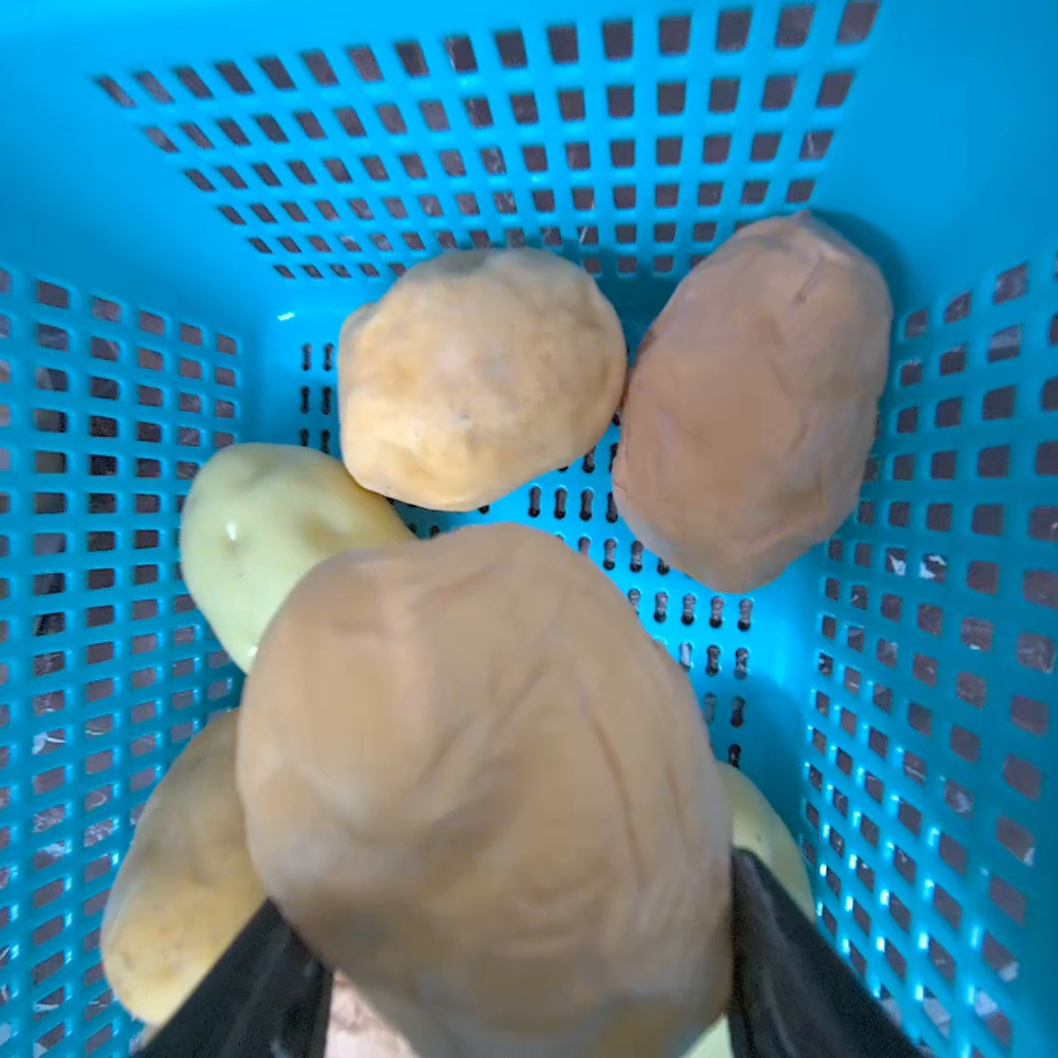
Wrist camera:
- If someone looks at this photo as it is, which side, left or right, should they search for the lumpy orange oval potato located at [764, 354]?
= right
- Which vertical line of a 3x3 composition grid lies closer to the lumpy orange oval potato: right or left?
= right
